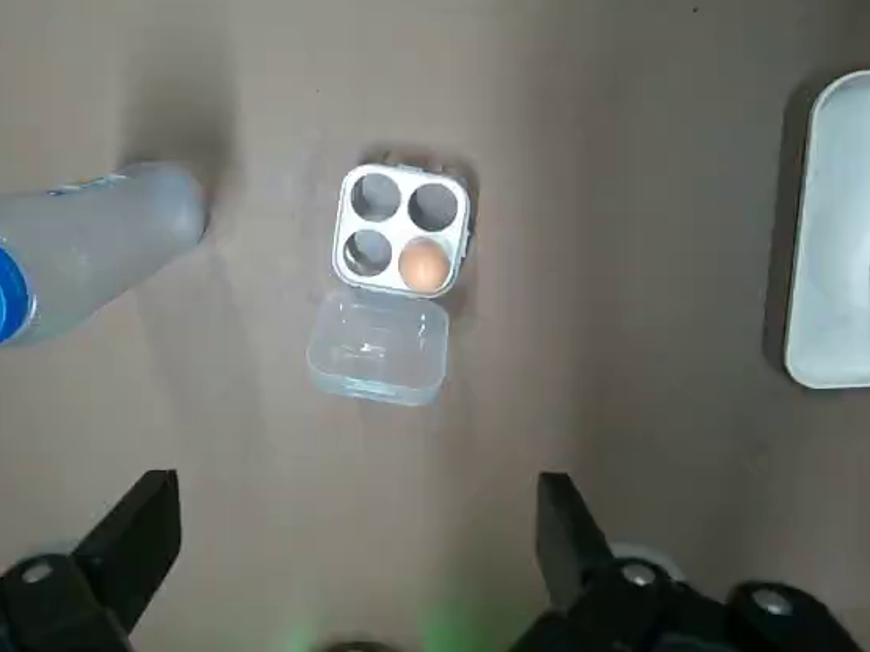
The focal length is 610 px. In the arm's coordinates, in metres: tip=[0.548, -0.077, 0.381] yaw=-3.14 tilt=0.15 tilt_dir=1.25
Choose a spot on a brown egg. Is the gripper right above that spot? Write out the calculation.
Brown egg: at (425, 267)
Spot straight below the gripper: (412, 231)
Error right in the image ≈ 0.012 m
Error up in the image ≈ -0.023 m
Image right, in the arm's axes = (cos(yaw), sin(yaw)) = (cos(-3.14), sin(-3.14)) = (-1.000, -0.002)
Image up, in the arm's axes = (-sin(yaw), cos(yaw)) = (0.002, -1.000)
Move = error right * image right + error up * image up = 0.012 * (-1.000, -0.002) + (-0.023) * (0.002, -1.000) = (-0.012, 0.023) m
Target = tip + move = (0.548, -0.077) + (-0.012, 0.023) = (0.536, -0.054) m
Distance to move = sqrt((-0.012)^2 + 0.023^2) = 0.026 m
Lined up (within 0.02 m)? 0.026 >= 0.02, so no
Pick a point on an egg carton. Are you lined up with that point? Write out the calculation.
Egg carton: at (394, 206)
Spot straight below the gripper: (412, 231)
Error right in the image ≈ -0.015 m
Error up in the image ≈ 0.019 m
Image right, in the arm's axes = (cos(yaw), sin(yaw)) = (cos(-3.14), sin(-3.14)) = (-1.000, -0.002)
Image up, in the arm's axes = (-sin(yaw), cos(yaw)) = (0.002, -1.000)
Move = error right * image right + error up * image up = -0.015 * (-1.000, -0.002) + 0.019 * (0.002, -1.000) = (0.015, -0.019) m
Target = tip + move = (0.548, -0.077) + (0.015, -0.019) = (0.563, -0.096) m
Distance to move = sqrt(0.015^2 + (-0.019)^2) = 0.024 m
Lined up (within 0.02 m)? 0.024 >= 0.02, so no
